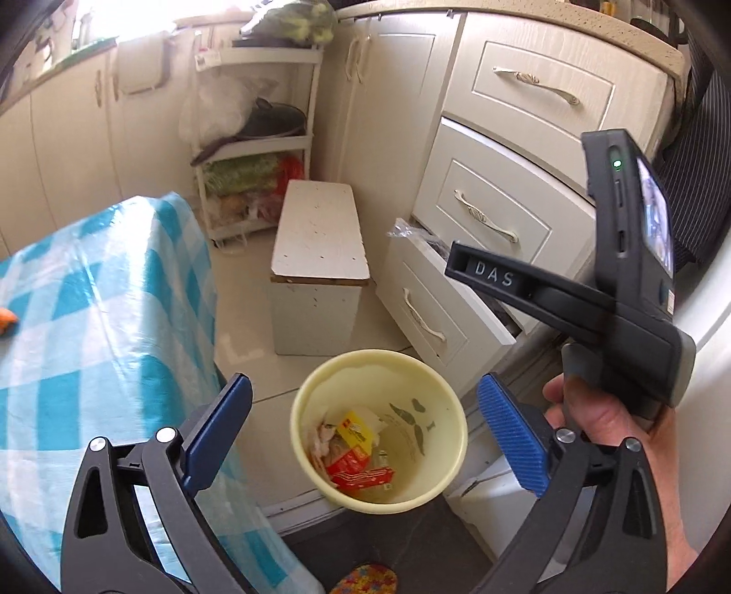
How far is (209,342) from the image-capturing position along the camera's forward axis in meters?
0.38

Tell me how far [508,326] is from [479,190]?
22.1 centimetres

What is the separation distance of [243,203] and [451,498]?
3.151 ft

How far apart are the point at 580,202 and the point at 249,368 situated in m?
0.69

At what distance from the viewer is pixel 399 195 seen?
1.911 feet

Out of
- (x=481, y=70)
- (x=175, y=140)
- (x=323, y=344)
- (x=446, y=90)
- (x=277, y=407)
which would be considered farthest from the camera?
(x=175, y=140)

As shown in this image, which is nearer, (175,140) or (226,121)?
(226,121)

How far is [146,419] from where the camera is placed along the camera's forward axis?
0.11 metres

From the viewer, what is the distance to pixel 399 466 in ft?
1.45

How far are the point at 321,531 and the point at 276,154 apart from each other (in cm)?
97.5

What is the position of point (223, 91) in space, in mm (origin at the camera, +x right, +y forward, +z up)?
(-360, 513, 528)

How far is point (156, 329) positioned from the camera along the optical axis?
0.521 ft

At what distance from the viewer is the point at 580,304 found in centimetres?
8.2

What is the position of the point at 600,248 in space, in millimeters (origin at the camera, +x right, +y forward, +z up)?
(96, 83, 20)

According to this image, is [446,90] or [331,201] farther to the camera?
[331,201]

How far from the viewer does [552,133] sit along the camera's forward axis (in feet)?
0.83

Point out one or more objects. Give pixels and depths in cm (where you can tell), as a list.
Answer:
- blue-and-white checked cloth [92, 320]
- round pale-yellow plastic bin [457, 427]: 32.3 cm
- half-open bottom cream drawer [434, 302]: 50.9 cm
- white wooden stool [320, 238]: 53.1 cm

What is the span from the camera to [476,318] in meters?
0.42
